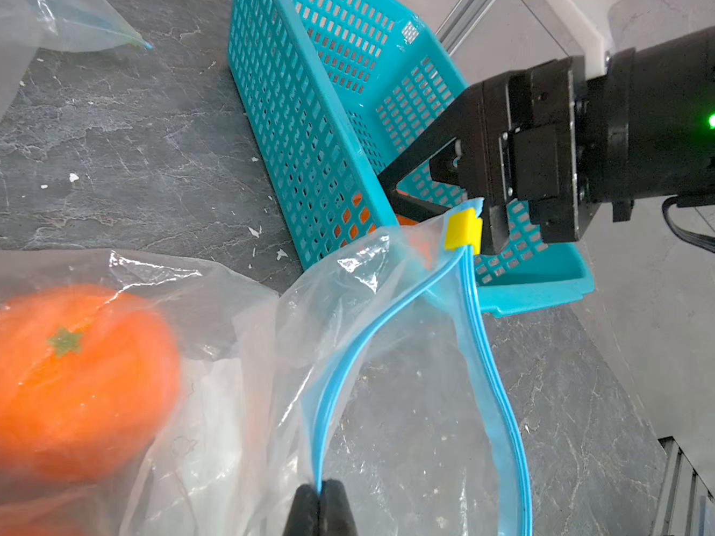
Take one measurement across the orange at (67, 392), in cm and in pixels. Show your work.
True size ~ 7.4 cm
Opposite edges: (58, 287), (75, 480)
Apparent size = sqrt((75 - 58)**2 + (480 - 287)**2) = 194 px
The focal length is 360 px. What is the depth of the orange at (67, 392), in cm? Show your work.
Distance from the camera = focal length * true size / apparent size = 360 * 7.4 / 194 = 13.7 cm
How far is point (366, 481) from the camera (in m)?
0.219
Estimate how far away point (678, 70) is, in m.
0.129
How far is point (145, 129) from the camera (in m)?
0.253
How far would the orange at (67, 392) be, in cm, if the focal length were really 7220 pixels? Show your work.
Distance from the camera = focal length * true size / apparent size = 7220 * 7.4 / 194 = 275.4 cm
